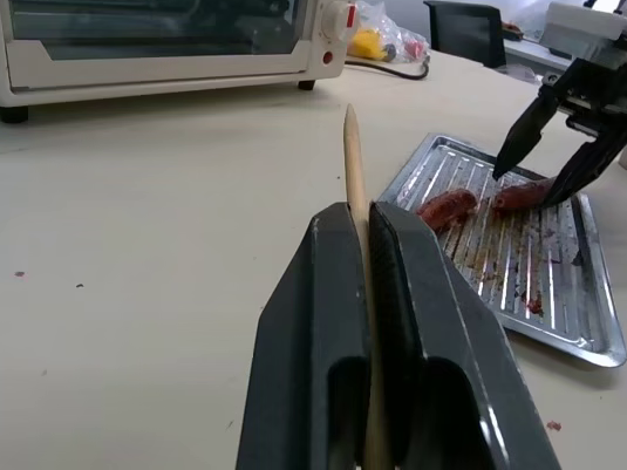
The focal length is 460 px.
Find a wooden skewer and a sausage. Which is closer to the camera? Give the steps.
Wooden skewer: pixel (379, 426), depth ≈ 6.6 cm
Sausage: pixel (449, 206), depth ≈ 30.1 cm
Depths: 6.6 < 30.1
Closer to the camera: wooden skewer
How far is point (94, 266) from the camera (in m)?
0.20
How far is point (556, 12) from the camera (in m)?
0.29
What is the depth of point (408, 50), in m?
0.76
